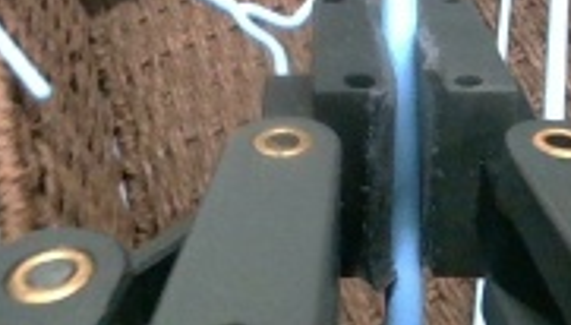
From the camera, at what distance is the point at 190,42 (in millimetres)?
319

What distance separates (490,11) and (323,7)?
0.698 ft

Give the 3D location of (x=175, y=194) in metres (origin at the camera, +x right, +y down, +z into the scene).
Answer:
(-0.044, 0.012, 0.283)

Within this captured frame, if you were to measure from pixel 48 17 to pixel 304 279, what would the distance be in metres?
0.225

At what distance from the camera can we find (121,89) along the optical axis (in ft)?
1.023

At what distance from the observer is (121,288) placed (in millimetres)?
64

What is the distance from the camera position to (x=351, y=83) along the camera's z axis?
0.294 ft

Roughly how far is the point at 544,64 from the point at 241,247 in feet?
0.814

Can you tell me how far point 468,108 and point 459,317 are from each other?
0.174 m

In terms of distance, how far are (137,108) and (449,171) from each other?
23.6 centimetres

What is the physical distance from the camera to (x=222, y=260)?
0.064 m

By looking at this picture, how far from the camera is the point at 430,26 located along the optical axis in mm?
100

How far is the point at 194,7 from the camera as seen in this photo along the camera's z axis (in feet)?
1.077

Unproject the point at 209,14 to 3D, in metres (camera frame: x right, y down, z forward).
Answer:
(-0.036, -0.071, 0.326)

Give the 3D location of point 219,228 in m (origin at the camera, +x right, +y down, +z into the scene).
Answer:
(-0.006, 0.006, 0.068)

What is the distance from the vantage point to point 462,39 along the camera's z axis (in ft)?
0.314

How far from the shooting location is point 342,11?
0.353 ft
